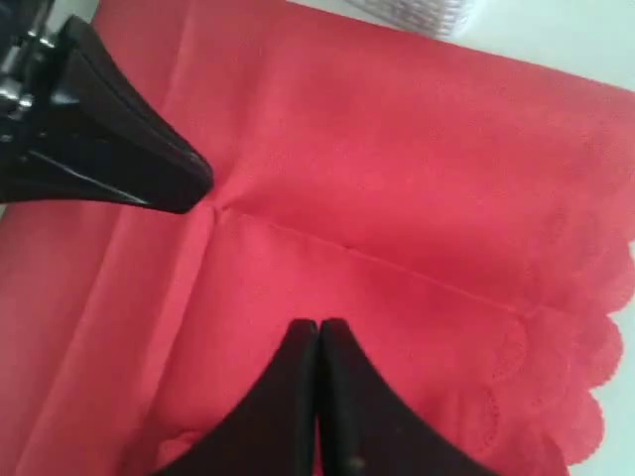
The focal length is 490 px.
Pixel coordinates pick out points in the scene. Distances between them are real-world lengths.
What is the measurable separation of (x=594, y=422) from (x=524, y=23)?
0.22 meters

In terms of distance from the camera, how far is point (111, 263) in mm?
277

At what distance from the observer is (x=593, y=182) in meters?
0.25

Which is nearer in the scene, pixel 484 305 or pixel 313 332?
pixel 313 332

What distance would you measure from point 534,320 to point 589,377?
0.134 feet

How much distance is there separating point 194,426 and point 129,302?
0.07 meters

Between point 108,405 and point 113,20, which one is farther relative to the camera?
point 113,20

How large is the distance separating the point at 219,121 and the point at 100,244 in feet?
0.32

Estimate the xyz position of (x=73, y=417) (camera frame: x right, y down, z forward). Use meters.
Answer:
(-0.129, 0.107, 0.264)

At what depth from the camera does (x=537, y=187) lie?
0.25 meters

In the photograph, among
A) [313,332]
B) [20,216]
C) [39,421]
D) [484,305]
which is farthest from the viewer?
[20,216]

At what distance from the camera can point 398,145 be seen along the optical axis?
26.3 cm

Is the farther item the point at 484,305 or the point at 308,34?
the point at 308,34

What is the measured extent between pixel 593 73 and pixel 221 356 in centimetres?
25.7

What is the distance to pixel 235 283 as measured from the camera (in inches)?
10.48

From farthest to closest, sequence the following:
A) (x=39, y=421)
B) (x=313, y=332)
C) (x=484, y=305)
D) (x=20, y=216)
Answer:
(x=20, y=216) > (x=39, y=421) > (x=484, y=305) > (x=313, y=332)

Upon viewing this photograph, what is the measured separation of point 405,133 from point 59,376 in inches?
9.03

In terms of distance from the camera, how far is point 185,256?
10.77 inches

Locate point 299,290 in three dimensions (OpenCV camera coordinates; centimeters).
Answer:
(-0.9, 3.8, 26.2)

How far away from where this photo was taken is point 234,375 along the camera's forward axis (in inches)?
10.18

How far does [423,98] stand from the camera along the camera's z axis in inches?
10.56

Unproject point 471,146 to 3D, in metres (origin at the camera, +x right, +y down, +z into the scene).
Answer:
(0.082, -0.038, 0.257)

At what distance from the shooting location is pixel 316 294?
0.854ft
